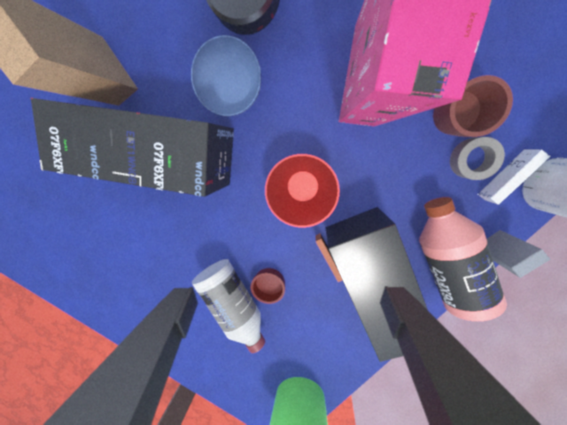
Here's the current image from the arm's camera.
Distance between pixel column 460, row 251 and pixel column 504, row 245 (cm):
8.5
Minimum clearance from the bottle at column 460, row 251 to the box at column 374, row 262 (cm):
2.9
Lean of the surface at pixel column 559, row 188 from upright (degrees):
0
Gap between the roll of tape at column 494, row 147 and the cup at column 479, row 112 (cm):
0.8
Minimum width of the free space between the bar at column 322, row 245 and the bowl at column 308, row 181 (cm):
3.8
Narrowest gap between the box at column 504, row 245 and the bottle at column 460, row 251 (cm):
0.5
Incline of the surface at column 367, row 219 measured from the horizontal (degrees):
90
